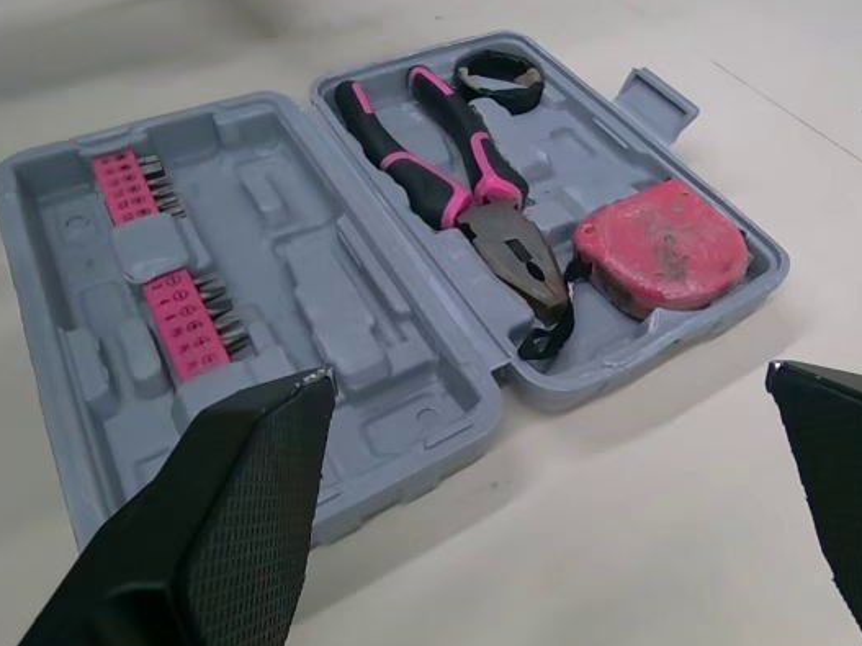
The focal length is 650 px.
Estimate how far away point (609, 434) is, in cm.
20.8
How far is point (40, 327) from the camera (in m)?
0.203
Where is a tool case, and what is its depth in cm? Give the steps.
Pixel: (344, 283)
Endpoints: (37, 380), (732, 207)
Size in the image = √((732 - 37)² + (380 - 207)²) = 716 px
Actual size ≈ 24.8 cm
Distance from the camera = focal length × actual size / size in the image = 650 × 24.8 / 716 = 22.5 cm
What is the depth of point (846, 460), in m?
0.081
